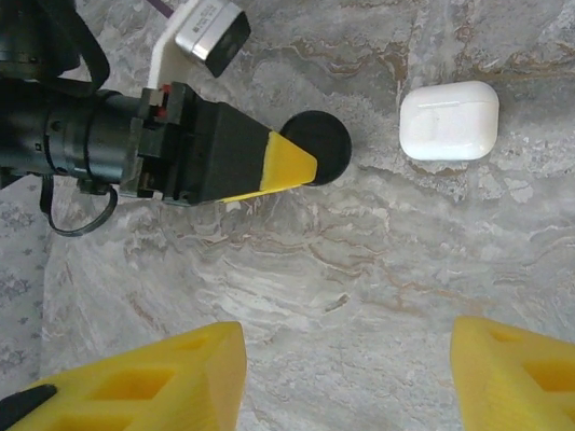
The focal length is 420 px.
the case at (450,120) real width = 5.8 centimetres.
